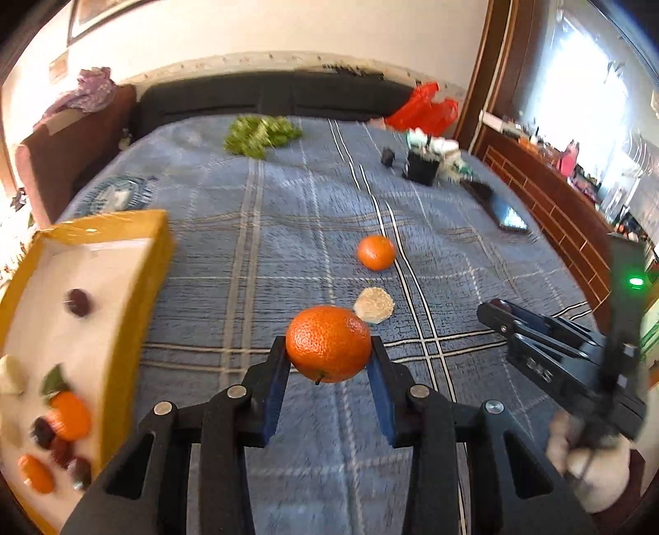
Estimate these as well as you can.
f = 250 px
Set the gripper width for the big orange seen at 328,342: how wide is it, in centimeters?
4 centimeters

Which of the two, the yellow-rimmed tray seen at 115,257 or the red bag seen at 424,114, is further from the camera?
the red bag

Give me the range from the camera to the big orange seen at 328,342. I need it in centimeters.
10 centimeters

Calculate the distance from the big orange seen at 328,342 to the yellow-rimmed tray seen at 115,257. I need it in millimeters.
255 millimeters

